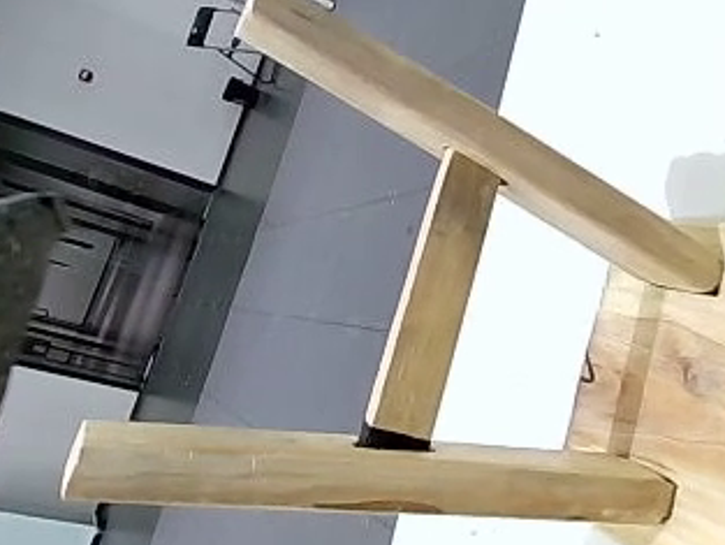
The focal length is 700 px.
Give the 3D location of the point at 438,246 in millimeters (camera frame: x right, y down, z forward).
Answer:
(26, -9, 238)

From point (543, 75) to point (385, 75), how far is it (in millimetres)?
301

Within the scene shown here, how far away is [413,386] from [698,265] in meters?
0.133

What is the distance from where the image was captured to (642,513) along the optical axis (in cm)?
27.4

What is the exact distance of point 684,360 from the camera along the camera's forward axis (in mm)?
286

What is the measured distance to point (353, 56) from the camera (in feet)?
0.688

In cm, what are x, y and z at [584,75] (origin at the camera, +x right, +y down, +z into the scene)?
(14.3, -12.7, 42.7)

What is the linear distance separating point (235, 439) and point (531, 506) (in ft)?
0.374

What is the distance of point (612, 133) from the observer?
0.383 m

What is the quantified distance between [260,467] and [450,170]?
0.110 m

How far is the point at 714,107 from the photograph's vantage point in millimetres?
316

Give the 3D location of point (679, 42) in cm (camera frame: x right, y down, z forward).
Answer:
(17.2, -12.4, 35.4)

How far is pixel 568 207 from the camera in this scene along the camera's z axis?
0.829 ft

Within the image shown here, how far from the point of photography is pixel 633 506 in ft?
0.897

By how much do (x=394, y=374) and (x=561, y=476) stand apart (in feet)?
0.271

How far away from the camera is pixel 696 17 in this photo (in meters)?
0.348

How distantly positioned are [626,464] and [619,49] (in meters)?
0.248

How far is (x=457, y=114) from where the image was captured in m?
0.225
